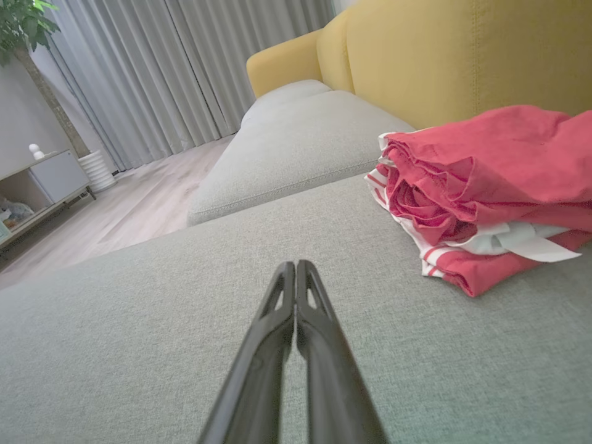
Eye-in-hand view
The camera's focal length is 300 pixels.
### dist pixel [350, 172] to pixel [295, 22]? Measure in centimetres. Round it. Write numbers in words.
three hundred nineteen centimetres

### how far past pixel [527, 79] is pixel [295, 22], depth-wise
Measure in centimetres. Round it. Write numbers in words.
two hundred sixty-seven centimetres

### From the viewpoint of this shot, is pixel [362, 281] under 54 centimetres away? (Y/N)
Y

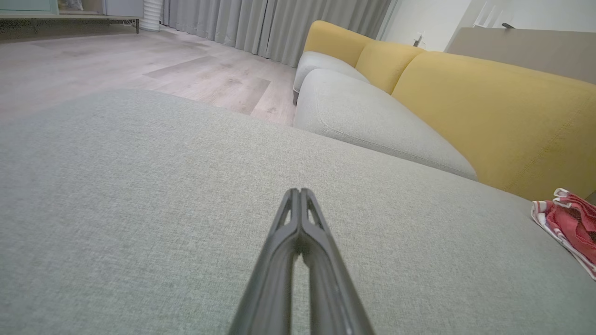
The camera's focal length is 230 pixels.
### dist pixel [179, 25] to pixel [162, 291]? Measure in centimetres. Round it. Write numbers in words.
three hundred ninety-five centimetres

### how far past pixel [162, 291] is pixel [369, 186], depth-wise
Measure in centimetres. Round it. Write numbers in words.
sixteen centimetres

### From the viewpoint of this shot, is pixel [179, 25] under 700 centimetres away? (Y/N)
Y

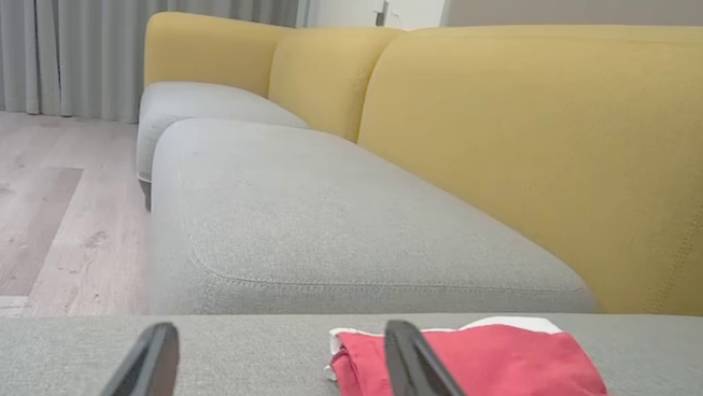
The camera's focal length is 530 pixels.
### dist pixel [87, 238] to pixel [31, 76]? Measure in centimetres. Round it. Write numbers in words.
two hundred twenty centimetres

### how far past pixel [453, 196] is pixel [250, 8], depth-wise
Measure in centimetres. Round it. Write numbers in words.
two hundred forty-one centimetres

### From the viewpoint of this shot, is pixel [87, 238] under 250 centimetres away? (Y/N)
Y

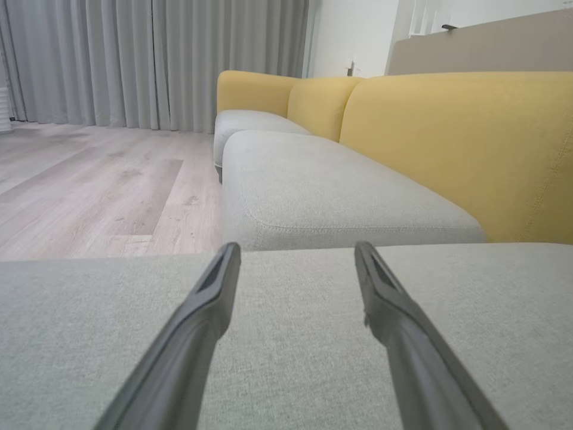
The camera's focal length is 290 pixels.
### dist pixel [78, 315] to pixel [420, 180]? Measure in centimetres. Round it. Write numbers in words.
ninety-three centimetres

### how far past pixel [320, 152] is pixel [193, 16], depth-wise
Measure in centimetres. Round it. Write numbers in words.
one hundred ninety-three centimetres

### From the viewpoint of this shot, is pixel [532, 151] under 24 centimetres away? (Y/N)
N

